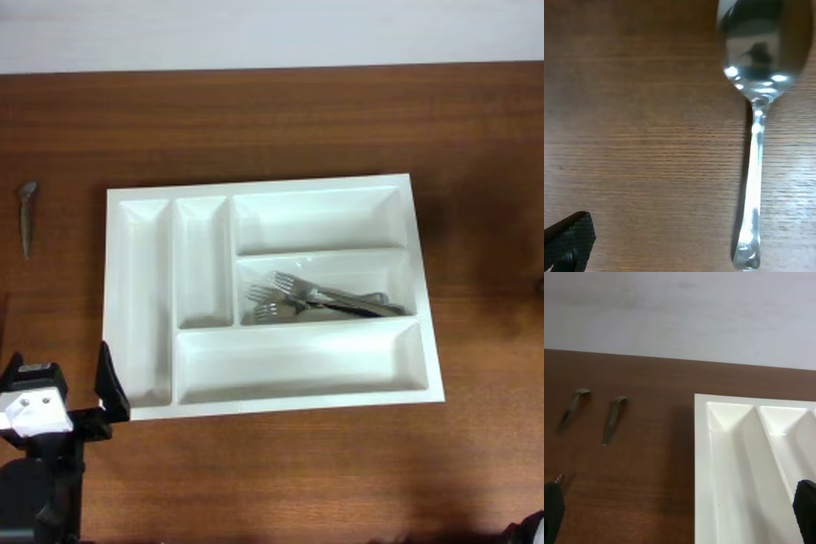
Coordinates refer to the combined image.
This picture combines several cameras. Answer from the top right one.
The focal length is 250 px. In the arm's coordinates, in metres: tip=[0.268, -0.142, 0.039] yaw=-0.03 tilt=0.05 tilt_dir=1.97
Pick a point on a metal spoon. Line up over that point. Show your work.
Metal spoon: at (758, 113)
Where the gripper would land: (709, 162)
Gap right in the picture ≈ 0.025 m
Gap up in the picture ≈ 0.031 m
Picture right, in the arm's axes = (cos(yaw), sin(yaw)) = (cos(-0.03), sin(-0.03)) = (1.000, -0.030)
Picture up, in the arm's axes = (-sin(yaw), cos(yaw)) = (0.030, 1.000)
Move = gap right · picture right + gap up · picture up = 0.025 · (1.000, -0.030) + 0.031 · (0.030, 1.000) = (0.026, 0.030) m
Goal = tip + move = (0.268, -0.142) + (0.026, 0.030) = (0.294, -0.112) m
Distance to move = √(0.026² + 0.030²) = 0.040 m
Lined up to begin with (within 0.02 m)? 0.040 ≥ 0.02, so no
